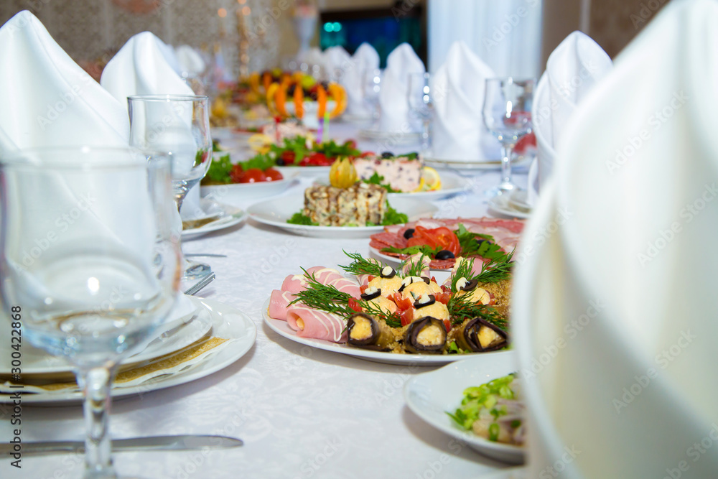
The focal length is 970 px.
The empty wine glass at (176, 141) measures 9.4 cm across.
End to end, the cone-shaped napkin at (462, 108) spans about 25.3 cm.
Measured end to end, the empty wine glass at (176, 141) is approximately 21.3 cm.
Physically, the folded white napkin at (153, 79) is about 26.9 cm in length.
